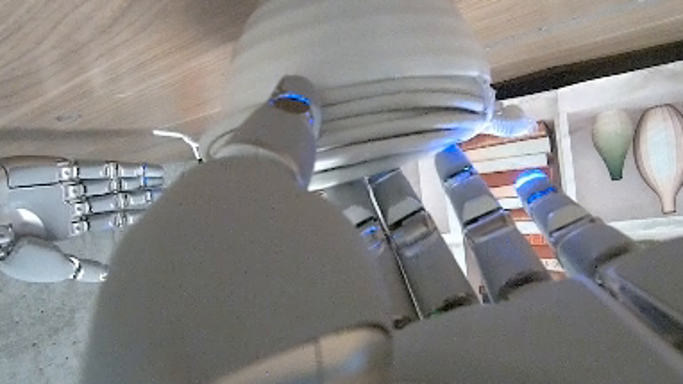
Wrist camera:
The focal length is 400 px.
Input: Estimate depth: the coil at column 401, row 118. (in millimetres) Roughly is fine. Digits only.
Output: 142
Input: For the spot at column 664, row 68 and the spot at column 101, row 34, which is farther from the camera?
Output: spot at column 664, row 68
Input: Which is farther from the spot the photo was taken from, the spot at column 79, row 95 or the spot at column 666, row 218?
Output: spot at column 666, row 218
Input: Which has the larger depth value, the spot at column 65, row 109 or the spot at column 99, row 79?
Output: spot at column 65, row 109
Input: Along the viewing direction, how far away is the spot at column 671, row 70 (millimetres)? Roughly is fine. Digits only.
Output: 470
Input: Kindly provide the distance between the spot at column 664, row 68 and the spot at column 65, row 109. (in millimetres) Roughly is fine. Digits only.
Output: 662
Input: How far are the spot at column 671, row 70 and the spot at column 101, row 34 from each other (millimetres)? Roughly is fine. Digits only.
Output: 590
